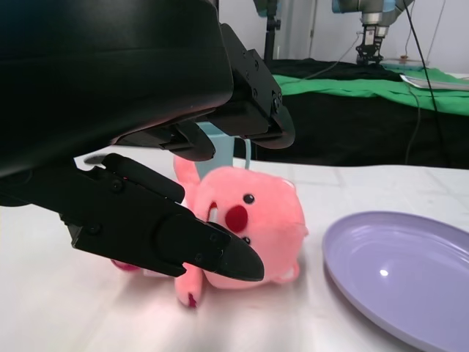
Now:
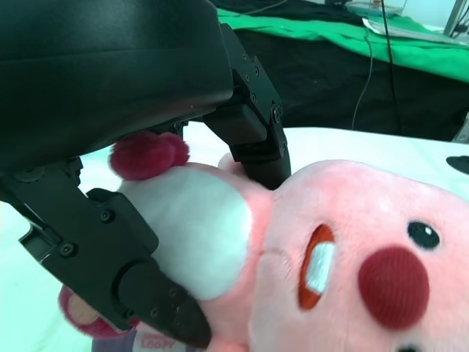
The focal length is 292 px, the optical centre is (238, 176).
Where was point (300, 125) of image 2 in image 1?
[359, 164]
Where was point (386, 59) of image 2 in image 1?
[431, 108]
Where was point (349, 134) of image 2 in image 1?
[416, 169]
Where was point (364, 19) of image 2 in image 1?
[401, 75]
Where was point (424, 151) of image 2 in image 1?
out of view
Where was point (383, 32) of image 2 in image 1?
[424, 86]
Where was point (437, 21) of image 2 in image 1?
[462, 69]
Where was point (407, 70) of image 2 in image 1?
[450, 115]
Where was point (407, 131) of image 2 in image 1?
[456, 167]
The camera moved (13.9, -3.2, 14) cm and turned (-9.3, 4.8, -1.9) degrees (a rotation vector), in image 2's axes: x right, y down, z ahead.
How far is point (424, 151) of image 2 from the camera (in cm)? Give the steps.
In image 1: out of view, so can't triangulate
Depth by eye ≈ 45.3 cm
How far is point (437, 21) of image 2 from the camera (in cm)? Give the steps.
In image 1: (462, 69)
Lens distortion: small
Without the rotation = (462, 69) rotated by (9.3, -4.8, 1.9) degrees = (444, 27)
Disparity in x = 444 - 437 = 7 px, too small to triangulate
Depth by eye ≈ 161.1 cm
